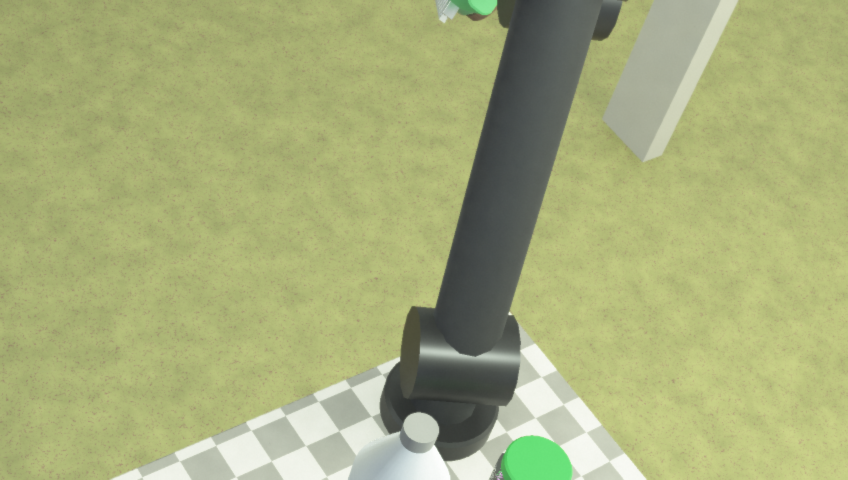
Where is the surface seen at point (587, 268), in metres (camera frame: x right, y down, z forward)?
(0.358, 0.062, 3.008)

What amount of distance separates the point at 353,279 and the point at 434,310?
142.5 centimetres

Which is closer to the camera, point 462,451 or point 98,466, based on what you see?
point 462,451

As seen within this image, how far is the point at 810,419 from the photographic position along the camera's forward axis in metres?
2.862

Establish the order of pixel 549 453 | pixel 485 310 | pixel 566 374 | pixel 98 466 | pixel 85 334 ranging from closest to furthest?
pixel 549 453
pixel 485 310
pixel 98 466
pixel 85 334
pixel 566 374

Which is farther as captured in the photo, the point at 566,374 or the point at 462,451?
the point at 566,374

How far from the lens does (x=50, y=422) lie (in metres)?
2.453

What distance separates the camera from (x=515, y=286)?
4.533ft

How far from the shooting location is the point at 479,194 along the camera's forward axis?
131.3 centimetres

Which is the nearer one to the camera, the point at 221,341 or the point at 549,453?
the point at 549,453

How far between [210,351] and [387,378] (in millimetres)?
1183

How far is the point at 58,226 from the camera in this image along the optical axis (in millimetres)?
2754

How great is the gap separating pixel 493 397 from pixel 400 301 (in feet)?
4.592

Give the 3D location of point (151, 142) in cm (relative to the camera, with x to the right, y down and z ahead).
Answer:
(-58.9, -21.1, 296.6)

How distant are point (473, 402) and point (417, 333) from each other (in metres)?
0.098

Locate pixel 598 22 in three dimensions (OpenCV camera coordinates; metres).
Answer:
(0.178, -0.222, 1.399)

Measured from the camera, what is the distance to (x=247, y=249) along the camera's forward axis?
2.825m

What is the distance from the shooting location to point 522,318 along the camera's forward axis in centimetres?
286.9

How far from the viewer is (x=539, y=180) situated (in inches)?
51.07

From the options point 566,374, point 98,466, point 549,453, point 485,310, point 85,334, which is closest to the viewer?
point 549,453

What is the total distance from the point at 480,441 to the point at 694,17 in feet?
5.739

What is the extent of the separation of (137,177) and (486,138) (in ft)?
5.688

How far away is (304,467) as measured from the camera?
1.449 metres
